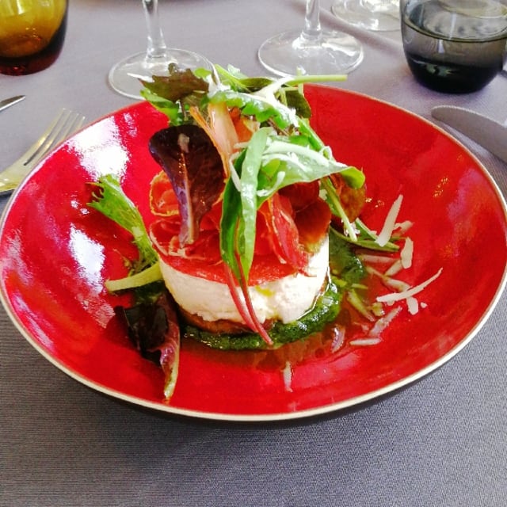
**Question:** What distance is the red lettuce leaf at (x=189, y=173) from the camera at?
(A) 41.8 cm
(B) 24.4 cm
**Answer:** (A) 41.8 cm

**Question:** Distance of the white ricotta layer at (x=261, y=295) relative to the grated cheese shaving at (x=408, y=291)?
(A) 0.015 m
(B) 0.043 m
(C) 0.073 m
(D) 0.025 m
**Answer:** (C) 0.073 m

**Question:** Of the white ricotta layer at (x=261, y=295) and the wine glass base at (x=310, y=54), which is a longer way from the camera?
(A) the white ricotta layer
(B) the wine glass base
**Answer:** (B) the wine glass base

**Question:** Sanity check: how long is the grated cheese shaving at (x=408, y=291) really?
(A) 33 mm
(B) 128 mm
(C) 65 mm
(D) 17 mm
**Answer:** (A) 33 mm

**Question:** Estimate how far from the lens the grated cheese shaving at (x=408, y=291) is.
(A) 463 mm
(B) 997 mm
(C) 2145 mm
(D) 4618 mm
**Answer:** (A) 463 mm

